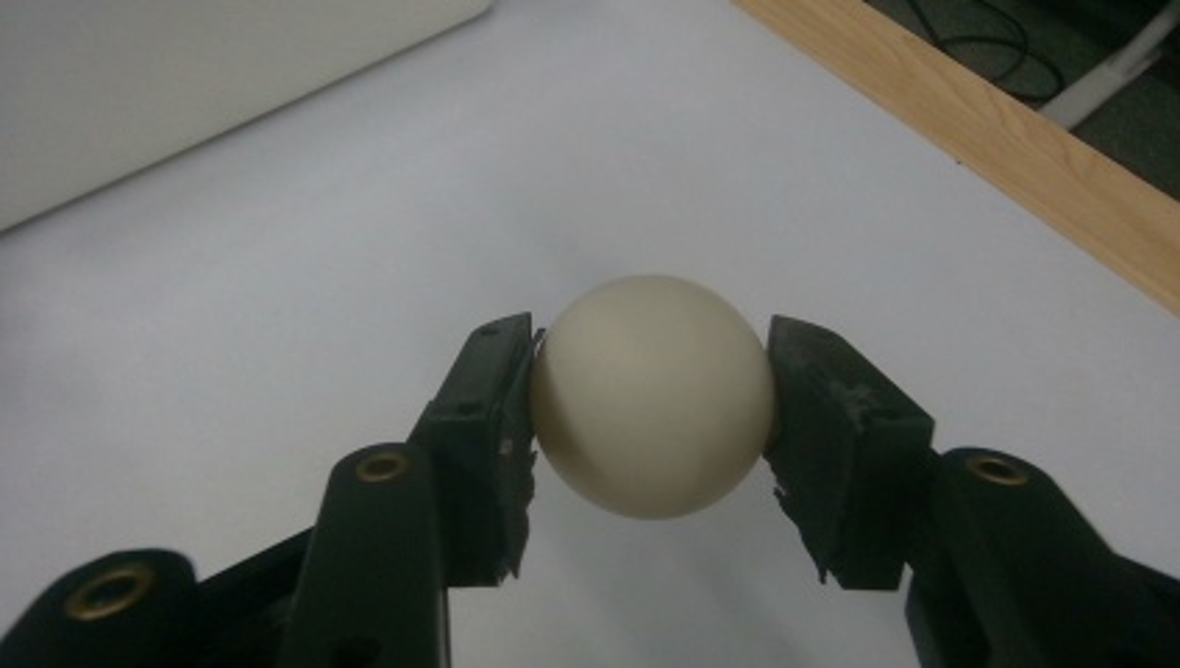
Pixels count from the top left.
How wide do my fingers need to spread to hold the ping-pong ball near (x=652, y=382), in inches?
Approximately 1.5 in

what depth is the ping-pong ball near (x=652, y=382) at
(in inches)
Approximately 3.5 in

